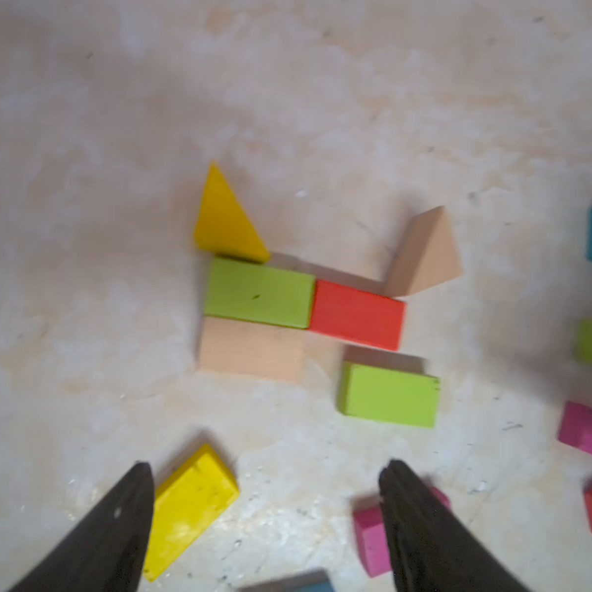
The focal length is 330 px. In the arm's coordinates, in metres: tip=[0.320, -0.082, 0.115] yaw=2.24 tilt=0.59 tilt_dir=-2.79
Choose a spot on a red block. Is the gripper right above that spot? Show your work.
Red block: pixel (352, 315)
Going straight down, the gripper lands at: (230, 400)
Offset right in the picture ≈ 0.070 m
Offset up in the picture ≈ 0.047 m
Picture right, in the arm's axes = (cos(yaw), sin(yaw)) = (cos(2.24), sin(2.24)) = (-0.620, 0.784)
Picture up, in the arm's axes = (-sin(yaw), cos(yaw)) = (-0.784, -0.620)
Move = offset right × picture right + offset up × picture up = 0.070 × (-0.620, 0.784) + 0.047 × (-0.784, -0.620) = (-0.080, 0.026) m
Target = tip + move = (0.320, -0.082) + (-0.080, 0.026) = (0.240, -0.056) m
Distance to move = √((-0.080)² + 0.026²) = 0.084 m
Lined up (within 0.02 m)? 0.084 ≥ 0.02, so no
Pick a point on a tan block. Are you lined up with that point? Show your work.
Tan block: pixel (260, 350)
Going straight down, the gripper lands at: (230, 400)
Offset right in the picture ≈ 0.015 m
Offset up in the picture ≈ 0.029 m
Picture right, in the arm's axes = (cos(yaw), sin(yaw)) = (cos(2.24), sin(2.24)) = (-0.620, 0.784)
Picture up, in the arm's axes = (-sin(yaw), cos(yaw)) = (-0.784, -0.620)
Move = offset right × picture right + offset up × picture up = 0.015 × (-0.620, 0.784) + 0.029 × (-0.784, -0.620) = (-0.032, -0.006) m
Target = tip + move = (0.320, -0.082) + (-0.032, -0.006) = (0.288, -0.088) m
Distance to move = √((-0.032)² + (-0.006)²) = 0.033 m
Lined up (within 0.02 m)? 0.033 ≥ 0.02, so no
